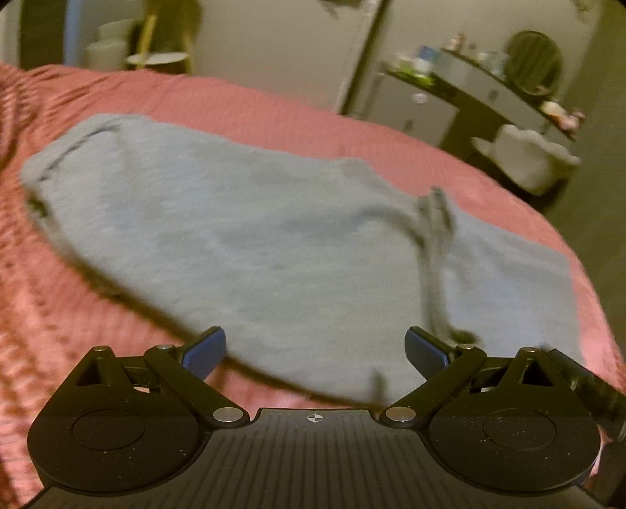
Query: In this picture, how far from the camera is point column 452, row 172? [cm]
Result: 47.9 centimetres
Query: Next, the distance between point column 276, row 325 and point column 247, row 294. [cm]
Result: 3.0 centimetres
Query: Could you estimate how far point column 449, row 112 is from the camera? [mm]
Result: 1189 millimetres
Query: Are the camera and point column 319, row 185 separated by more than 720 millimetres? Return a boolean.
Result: False
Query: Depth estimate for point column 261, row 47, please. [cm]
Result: 141.6 centimetres
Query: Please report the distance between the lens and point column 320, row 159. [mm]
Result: 356 millimetres
